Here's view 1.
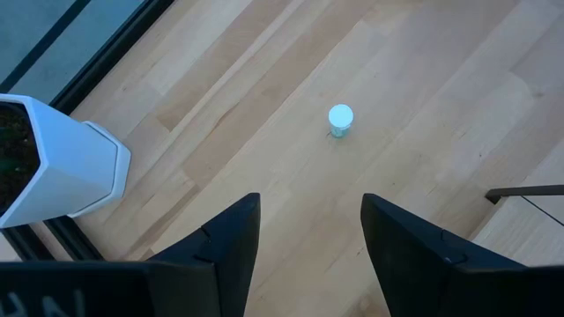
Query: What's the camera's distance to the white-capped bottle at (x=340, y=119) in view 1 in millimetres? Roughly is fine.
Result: 313
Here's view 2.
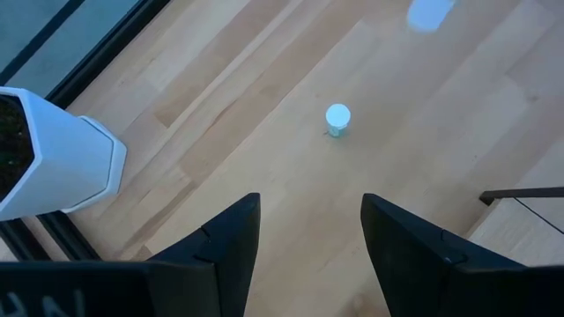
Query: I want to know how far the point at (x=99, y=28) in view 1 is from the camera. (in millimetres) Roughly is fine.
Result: 1403
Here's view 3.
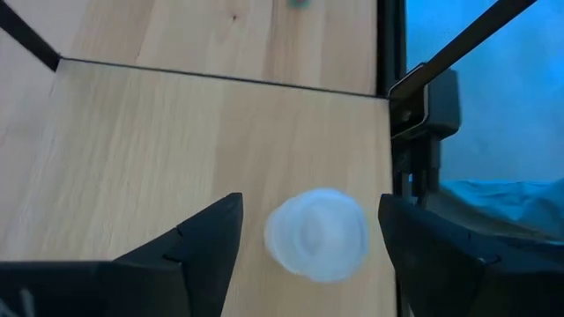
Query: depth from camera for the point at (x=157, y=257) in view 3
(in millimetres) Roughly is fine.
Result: 60
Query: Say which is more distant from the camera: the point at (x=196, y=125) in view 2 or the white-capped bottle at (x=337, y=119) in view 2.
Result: point at (x=196, y=125) in view 2
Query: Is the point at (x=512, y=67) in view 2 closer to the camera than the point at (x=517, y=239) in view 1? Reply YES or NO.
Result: NO
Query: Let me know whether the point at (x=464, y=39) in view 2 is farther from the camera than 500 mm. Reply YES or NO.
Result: NO
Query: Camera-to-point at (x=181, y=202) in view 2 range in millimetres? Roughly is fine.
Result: 388
